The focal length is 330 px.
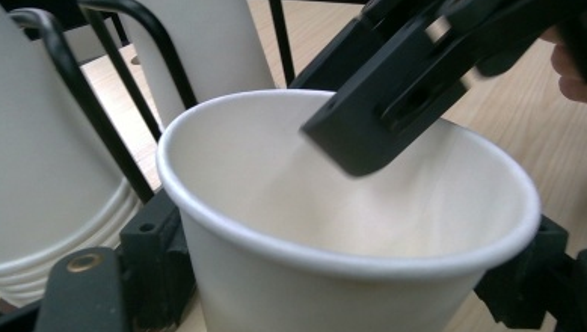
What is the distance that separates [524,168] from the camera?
8.02 inches

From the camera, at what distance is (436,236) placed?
0.264 feet

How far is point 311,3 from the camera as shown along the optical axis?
0.52 m

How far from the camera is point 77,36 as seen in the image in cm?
134.8

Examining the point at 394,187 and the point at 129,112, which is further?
the point at 129,112

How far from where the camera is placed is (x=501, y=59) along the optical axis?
7.7 centimetres

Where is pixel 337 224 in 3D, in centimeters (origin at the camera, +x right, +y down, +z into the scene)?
(1.4, 1.8, 10.4)

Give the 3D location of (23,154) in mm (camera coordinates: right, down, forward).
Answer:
(-91, -4, 109)

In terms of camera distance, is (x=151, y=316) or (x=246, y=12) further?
(x=246, y=12)

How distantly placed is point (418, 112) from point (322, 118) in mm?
22

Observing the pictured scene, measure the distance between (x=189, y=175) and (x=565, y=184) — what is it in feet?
0.71

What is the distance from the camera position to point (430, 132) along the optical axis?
83mm

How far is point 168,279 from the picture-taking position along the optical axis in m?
0.07

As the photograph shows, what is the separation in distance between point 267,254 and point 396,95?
1.93 inches

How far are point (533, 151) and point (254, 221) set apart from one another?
0.21 meters

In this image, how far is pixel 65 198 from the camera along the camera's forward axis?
0.399 ft

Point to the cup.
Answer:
(334, 281)

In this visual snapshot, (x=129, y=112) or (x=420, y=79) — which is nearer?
(x=420, y=79)
